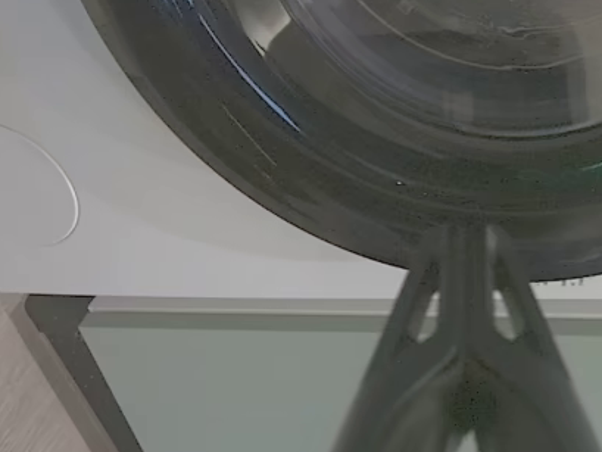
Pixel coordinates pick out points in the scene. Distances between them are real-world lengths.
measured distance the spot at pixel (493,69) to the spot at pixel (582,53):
5.8 cm.
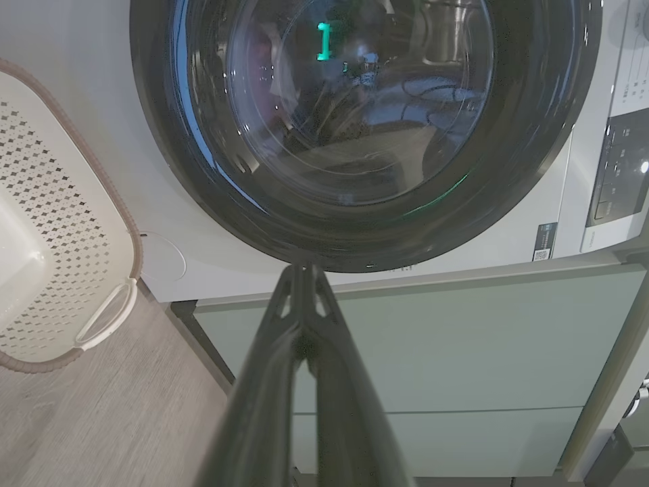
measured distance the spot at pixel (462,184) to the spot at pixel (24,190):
57.3 cm.
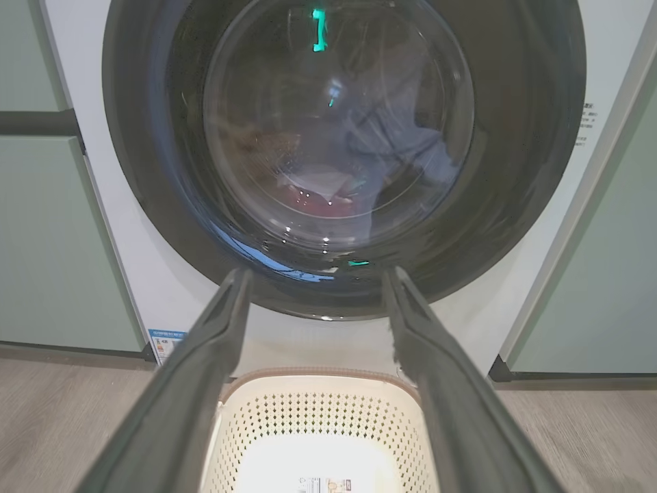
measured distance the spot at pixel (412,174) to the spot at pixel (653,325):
50.0 cm.
